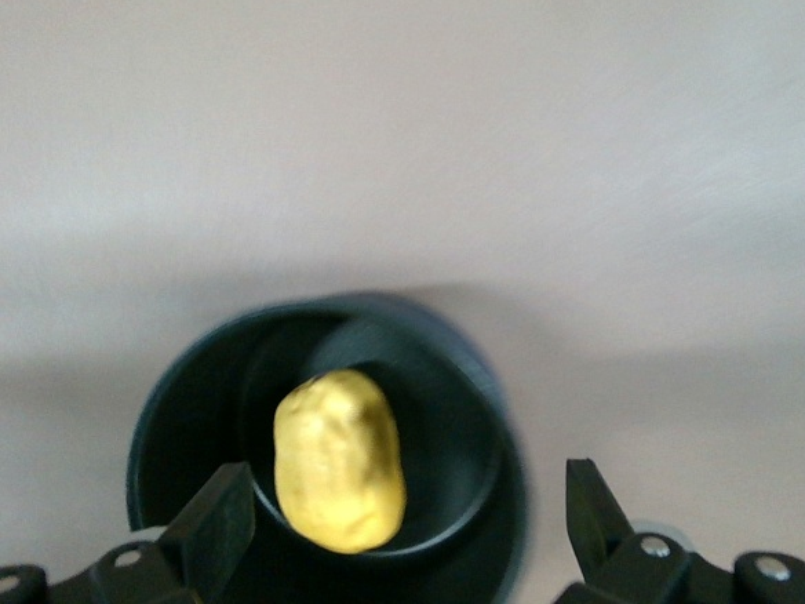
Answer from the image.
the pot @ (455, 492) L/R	Right
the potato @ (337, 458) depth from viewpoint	0.231 m
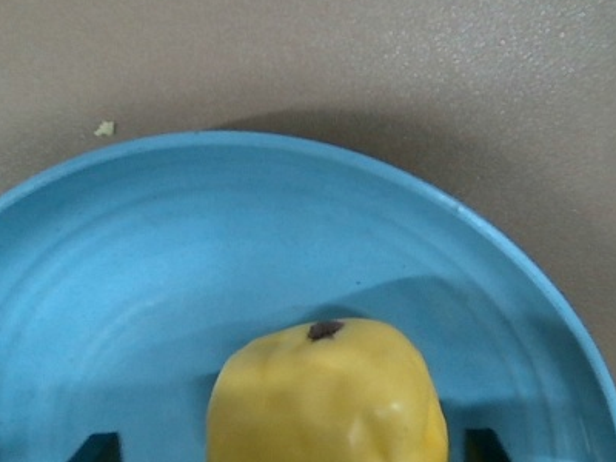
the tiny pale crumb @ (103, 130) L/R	Left
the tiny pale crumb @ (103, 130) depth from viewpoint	0.159 m
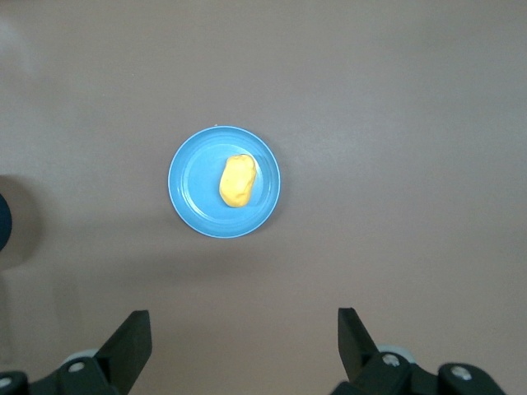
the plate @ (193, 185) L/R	Left
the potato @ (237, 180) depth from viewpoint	0.549 m
